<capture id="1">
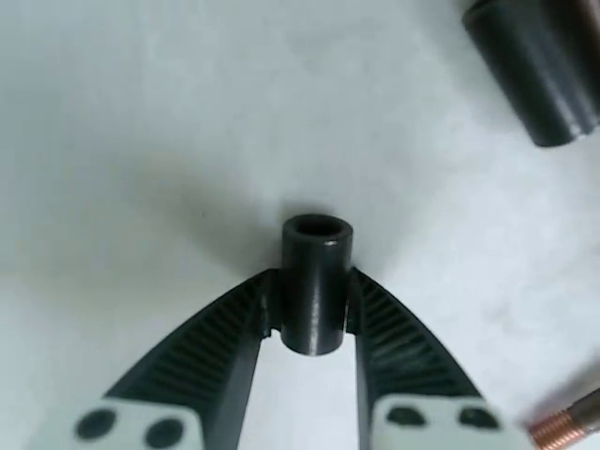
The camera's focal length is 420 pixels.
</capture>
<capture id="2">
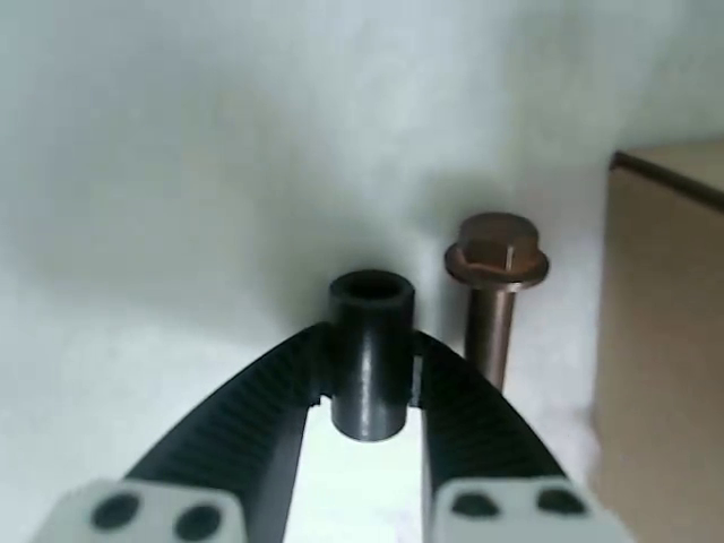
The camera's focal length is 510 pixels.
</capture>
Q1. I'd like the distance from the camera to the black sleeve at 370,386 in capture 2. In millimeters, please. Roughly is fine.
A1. 123 mm.

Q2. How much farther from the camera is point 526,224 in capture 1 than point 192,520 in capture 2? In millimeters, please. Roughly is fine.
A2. 64 mm.

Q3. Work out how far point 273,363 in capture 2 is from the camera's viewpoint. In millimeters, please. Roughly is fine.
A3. 115 mm.

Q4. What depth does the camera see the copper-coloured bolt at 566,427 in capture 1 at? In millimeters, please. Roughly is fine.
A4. 157 mm.

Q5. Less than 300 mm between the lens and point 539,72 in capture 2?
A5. Yep.

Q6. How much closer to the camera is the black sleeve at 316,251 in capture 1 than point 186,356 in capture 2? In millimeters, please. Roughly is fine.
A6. 30 mm.

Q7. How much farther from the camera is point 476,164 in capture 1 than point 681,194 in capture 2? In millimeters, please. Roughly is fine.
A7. 26 mm.

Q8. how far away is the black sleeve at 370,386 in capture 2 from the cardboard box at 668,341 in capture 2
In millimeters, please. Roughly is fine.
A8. 70 mm.

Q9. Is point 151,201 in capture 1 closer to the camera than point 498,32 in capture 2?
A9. Nope.

